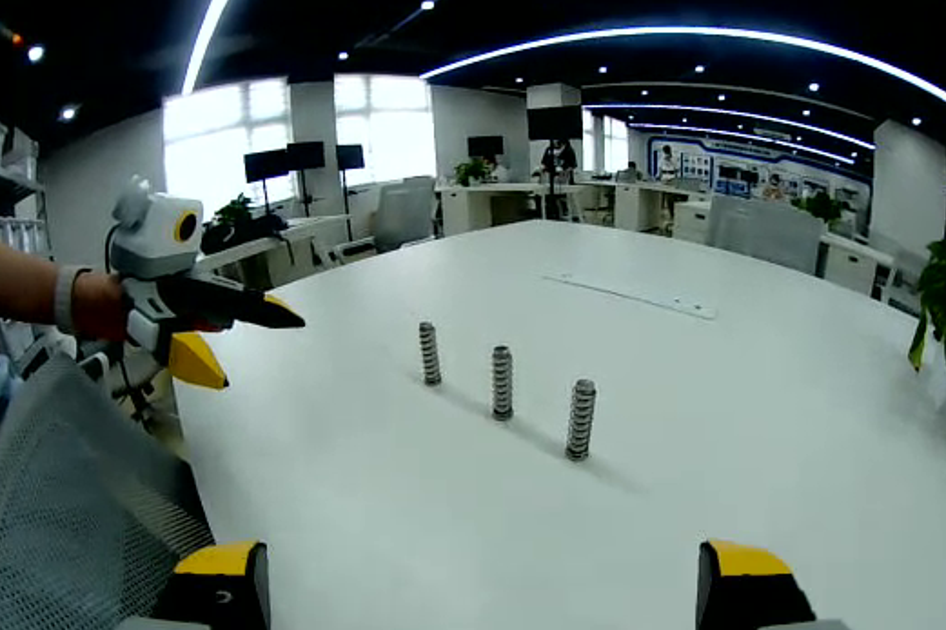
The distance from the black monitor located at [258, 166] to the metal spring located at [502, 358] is 4459mm.
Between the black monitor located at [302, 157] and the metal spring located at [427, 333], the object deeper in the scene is the black monitor.
